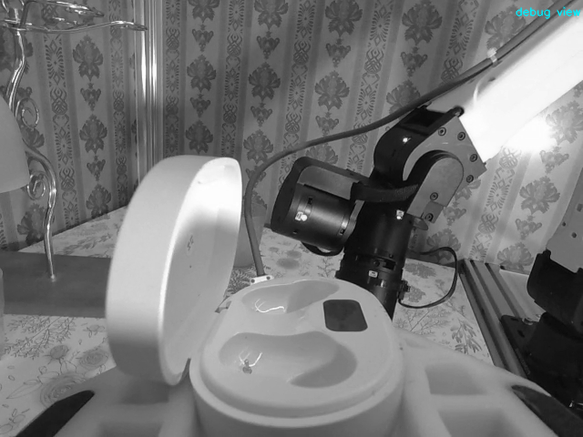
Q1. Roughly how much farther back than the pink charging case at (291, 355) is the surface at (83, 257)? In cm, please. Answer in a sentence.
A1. My estimate is 45.9 centimeters.

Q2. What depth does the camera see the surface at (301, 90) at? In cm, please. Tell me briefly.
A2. Around 71.2 centimeters.

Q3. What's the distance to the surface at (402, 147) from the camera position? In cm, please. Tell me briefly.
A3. Approximately 29.0 centimeters.

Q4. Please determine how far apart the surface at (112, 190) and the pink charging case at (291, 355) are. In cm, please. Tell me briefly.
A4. About 79.9 centimeters, straight-line.

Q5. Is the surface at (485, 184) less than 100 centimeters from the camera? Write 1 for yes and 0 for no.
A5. 1

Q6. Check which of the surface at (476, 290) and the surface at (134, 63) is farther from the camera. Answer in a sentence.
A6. The surface at (134, 63) is further away.

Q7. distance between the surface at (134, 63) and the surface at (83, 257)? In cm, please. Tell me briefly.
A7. 44.5 centimeters

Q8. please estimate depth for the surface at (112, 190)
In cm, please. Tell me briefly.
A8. Around 75.5 centimeters.

